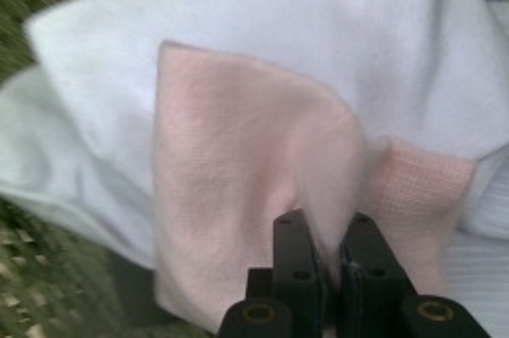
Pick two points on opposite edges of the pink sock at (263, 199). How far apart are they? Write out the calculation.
Physical size: about 7.3 cm
Opposite edges: (156, 180), (450, 234)
Size in the image = sqrt((450 - 156)^2 + (234 - 180)^2) = 299 px
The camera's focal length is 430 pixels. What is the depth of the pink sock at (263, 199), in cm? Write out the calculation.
Distance = focal length * physical size / size in the image = 430 * 7.3 / 299 = 10.5 cm
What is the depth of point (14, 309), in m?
0.137
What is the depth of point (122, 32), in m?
0.123
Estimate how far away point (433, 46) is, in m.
0.110
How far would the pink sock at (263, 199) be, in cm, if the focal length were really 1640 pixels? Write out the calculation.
Distance = focal length * physical size / size in the image = 1640 * 7.3 / 299 = 40.0 cm
